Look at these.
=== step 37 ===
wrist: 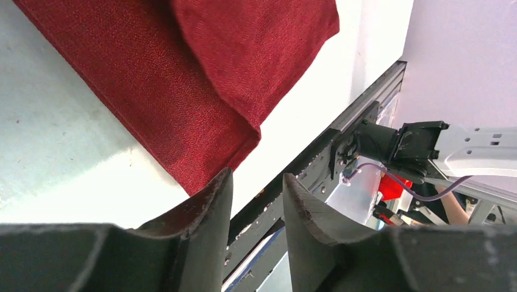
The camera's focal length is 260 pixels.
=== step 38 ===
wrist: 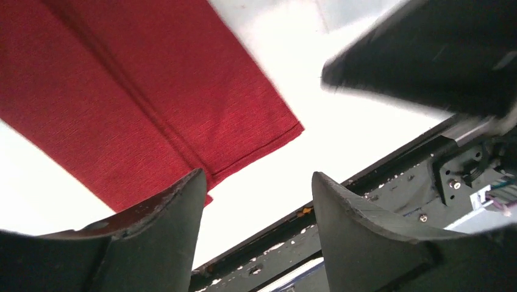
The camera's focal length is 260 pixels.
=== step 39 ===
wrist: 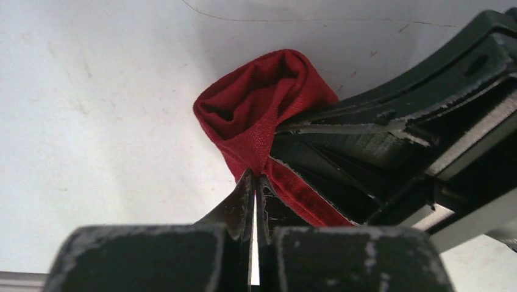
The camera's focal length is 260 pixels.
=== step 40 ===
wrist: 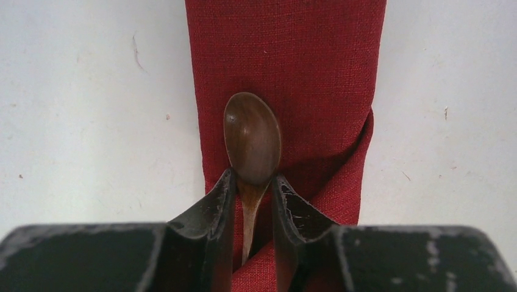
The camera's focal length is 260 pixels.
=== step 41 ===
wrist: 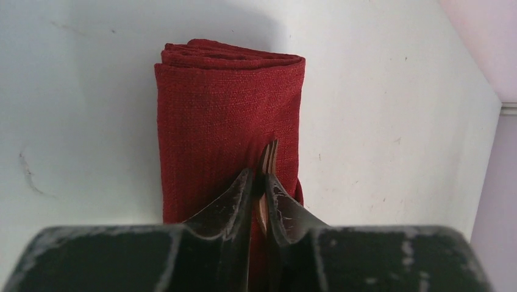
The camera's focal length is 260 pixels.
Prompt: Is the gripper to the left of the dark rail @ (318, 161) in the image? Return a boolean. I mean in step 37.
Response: True

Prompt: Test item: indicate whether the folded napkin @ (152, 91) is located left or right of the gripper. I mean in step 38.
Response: Confirmed: left.

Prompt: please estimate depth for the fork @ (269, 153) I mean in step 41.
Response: 14.6 cm, roughly.

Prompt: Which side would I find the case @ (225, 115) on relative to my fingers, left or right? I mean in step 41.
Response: left

